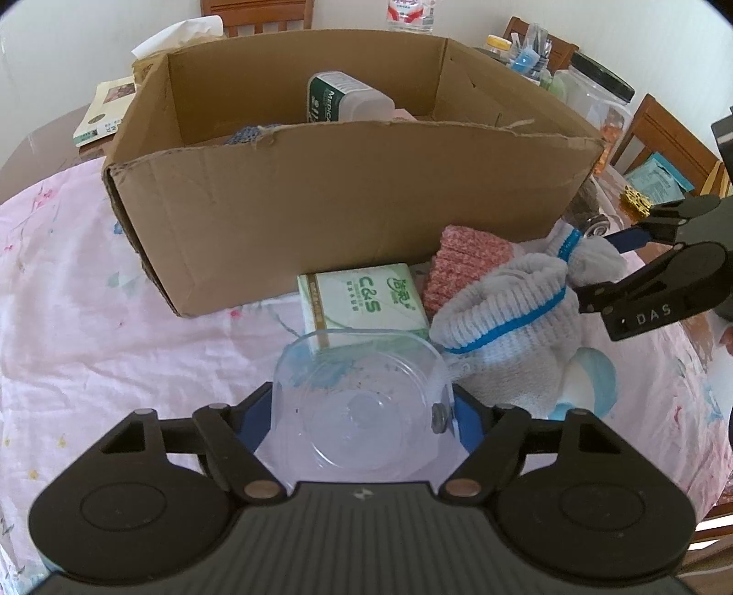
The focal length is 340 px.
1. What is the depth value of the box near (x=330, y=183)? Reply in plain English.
Measured from the camera, the box near (x=330, y=183) is 0.136 m away.
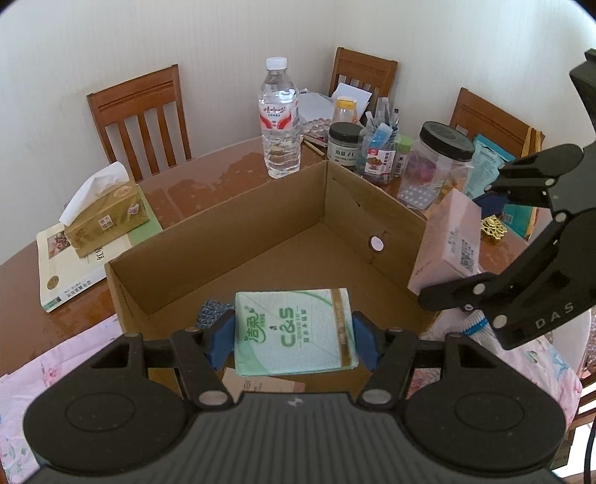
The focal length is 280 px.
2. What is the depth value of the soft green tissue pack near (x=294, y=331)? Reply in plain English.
Measured from the camera, the soft green tissue pack near (x=294, y=331) is 0.136 m away.
